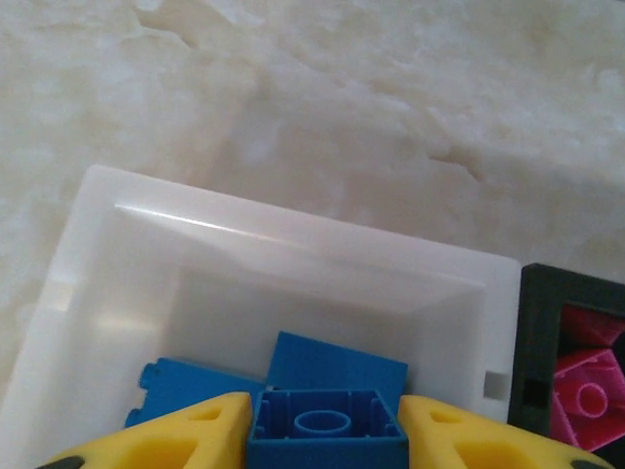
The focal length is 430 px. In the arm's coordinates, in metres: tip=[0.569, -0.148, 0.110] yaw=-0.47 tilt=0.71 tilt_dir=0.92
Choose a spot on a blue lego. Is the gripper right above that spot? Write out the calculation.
Blue lego: pixel (326, 457)
Going straight down, the gripper lands at: (325, 416)
Gap right in the image ≈ -0.002 m
Gap up in the image ≈ -0.007 m
Image right, in the arm's axes = (cos(yaw), sin(yaw)) = (cos(-0.47), sin(-0.47)) = (0.892, -0.453)
Image up, in the arm's axes = (-sin(yaw), cos(yaw)) = (0.453, 0.892)
Move = gap right × image right + gap up × image up = -0.002 × (0.892, -0.453) + (-0.007) × (0.453, 0.892) = (-0.005, -0.005) m
Goal = tip + move = (0.569, -0.148) + (-0.005, -0.005) = (0.564, -0.153) m
Length of the move = √((-0.005)² + (-0.005)²) = 0.007 m
Lined up (within 0.02 m)? 0.007 < 0.02, so yes
